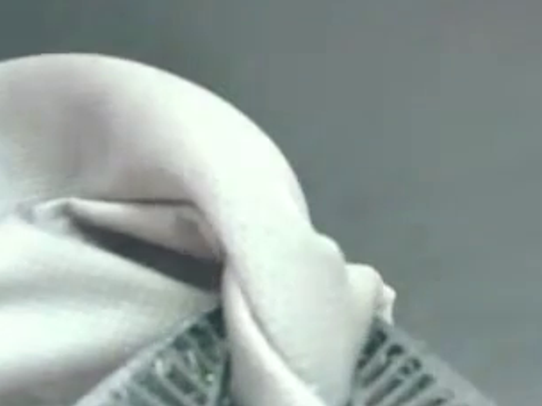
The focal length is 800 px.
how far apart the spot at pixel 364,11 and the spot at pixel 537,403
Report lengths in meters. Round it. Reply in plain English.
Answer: Measured in 3D, the distance from the spot at pixel 364,11 to the spot at pixel 537,403 is 0.14 m.
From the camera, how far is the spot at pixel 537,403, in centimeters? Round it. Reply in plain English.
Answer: Measured from the camera, the spot at pixel 537,403 is 25 cm away.
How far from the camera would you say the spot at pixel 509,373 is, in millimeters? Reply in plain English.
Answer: From the viewpoint of this photo, the spot at pixel 509,373 is 249 mm away.
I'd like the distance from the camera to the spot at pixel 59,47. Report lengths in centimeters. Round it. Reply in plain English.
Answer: The spot at pixel 59,47 appears at a camera distance of 27 cm.
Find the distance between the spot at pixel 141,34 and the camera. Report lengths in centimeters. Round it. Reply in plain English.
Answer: The distance from the camera to the spot at pixel 141,34 is 27 cm.
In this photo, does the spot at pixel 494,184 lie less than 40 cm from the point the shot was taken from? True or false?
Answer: true
